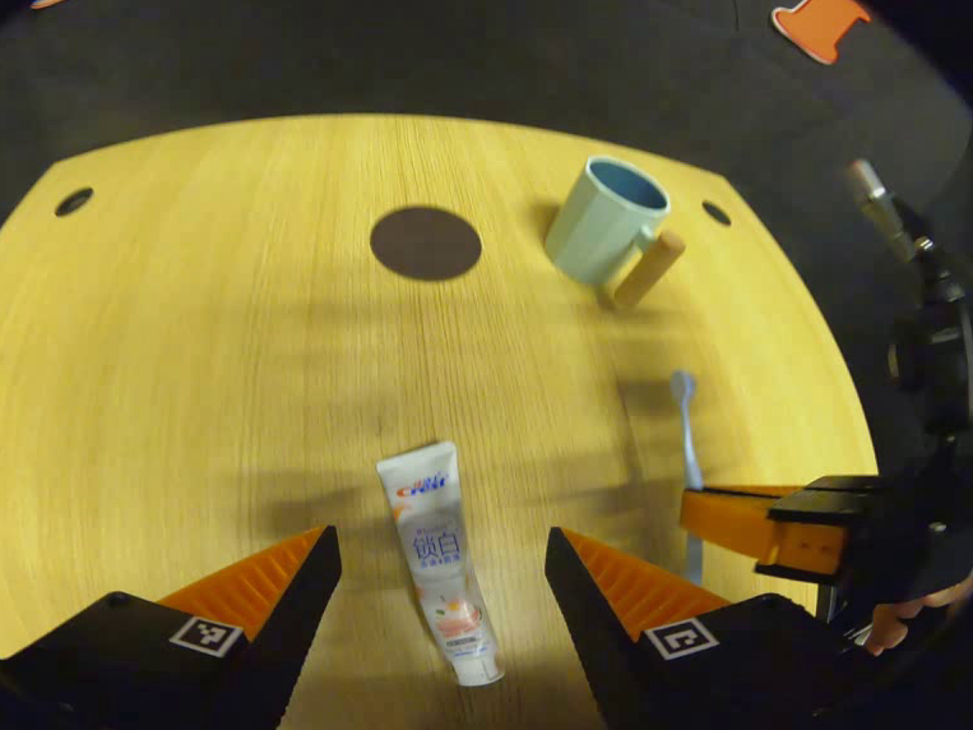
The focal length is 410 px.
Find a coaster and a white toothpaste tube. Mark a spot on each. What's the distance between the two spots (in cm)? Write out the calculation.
Coaster: at (426, 244), depth ≈ 34.5 cm
White toothpaste tube: at (440, 559), depth ≈ 20.3 cm
Gap in the image plane ≈ 24.2 cm
Depth gap = 34.5 - 20.3 = 14.2 cm
Distance = √(gap in the image plane² + depth gap²) = √(24.2² + 14.2²) = 28.1 cm
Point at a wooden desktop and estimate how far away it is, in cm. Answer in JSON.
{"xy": [139, 380], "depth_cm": 24.1}
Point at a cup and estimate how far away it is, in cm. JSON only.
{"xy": [606, 220], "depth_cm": 28.9}
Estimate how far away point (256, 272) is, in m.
0.303
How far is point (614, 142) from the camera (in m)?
0.512
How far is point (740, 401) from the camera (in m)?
0.322
